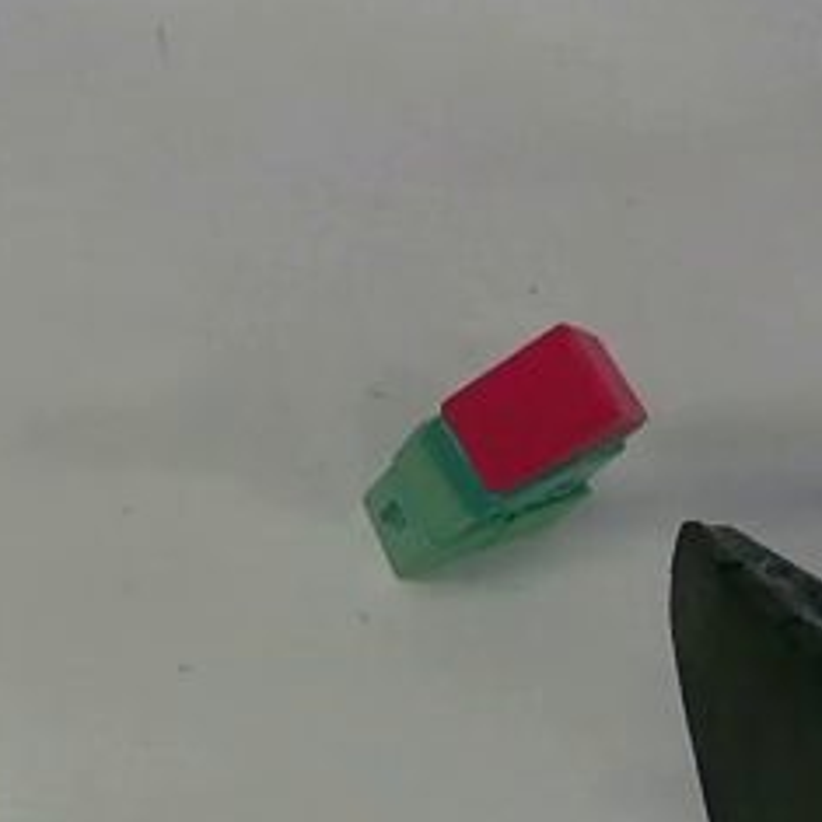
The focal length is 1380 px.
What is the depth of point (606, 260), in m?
0.515
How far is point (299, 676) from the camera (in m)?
0.413
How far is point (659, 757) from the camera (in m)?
0.436
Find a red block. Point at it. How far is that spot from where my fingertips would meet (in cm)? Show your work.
Where the fingertips would meet: pixel (290, 544), depth ≈ 14.9 cm
Red block: pixel (561, 397), depth ≈ 36.3 cm
Forward = object depth - fingertip depth = 36.3 - 14.9 = 21.4 cm
Right of the fingertips ≈ 6.3 cm
Down from the fingertips ≈ -1.5 cm
Straight-line distance = sqrt(forward^2 + right^2 + down^2) = sqrt(21.4^2 + 6.3^2 + (-1.5)^2) = 22.4 cm
